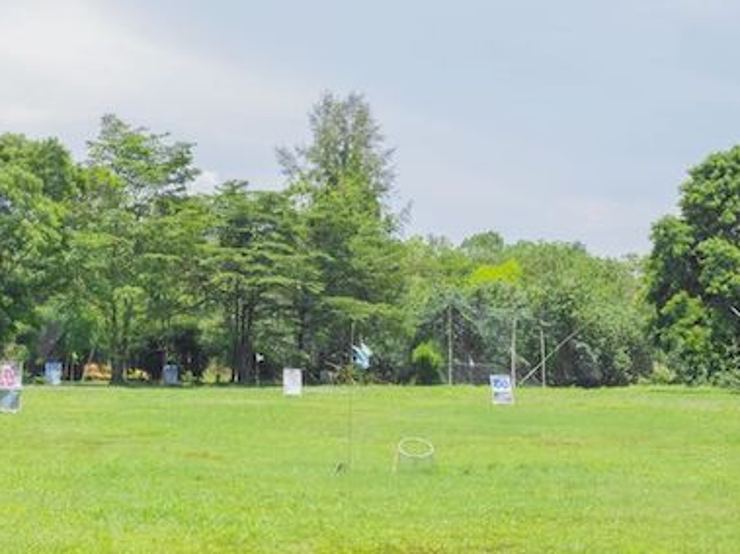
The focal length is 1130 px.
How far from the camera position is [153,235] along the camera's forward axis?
196 feet

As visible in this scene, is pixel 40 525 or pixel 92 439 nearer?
pixel 40 525

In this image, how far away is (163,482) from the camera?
15.0 metres

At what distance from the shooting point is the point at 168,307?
2436 inches

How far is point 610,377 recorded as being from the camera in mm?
77394

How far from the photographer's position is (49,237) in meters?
55.7

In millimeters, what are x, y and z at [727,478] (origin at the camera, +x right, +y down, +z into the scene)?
(5469, 3114, 17708)

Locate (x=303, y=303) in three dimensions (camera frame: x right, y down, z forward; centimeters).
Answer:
(-379, 150, 6410)

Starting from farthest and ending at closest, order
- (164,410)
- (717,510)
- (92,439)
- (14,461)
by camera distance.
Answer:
(164,410), (92,439), (14,461), (717,510)

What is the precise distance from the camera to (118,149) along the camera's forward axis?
208 ft

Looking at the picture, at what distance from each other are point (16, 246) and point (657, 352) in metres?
42.4

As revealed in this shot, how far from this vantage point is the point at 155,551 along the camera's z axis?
996 centimetres

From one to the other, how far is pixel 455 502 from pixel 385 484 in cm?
188

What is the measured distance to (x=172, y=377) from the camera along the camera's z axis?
6321 centimetres

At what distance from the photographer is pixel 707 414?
114ft

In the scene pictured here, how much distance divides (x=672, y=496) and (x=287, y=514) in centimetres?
571

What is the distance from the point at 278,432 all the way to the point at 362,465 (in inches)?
277

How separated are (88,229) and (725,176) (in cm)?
3514

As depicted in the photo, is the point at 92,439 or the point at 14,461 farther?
the point at 92,439

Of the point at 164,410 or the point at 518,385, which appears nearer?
the point at 164,410

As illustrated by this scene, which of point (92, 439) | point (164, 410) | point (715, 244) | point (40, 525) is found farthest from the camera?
point (715, 244)

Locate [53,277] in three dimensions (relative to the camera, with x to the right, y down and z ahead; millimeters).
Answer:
(-16458, 28, 57665)

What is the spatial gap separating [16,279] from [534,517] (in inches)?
1836
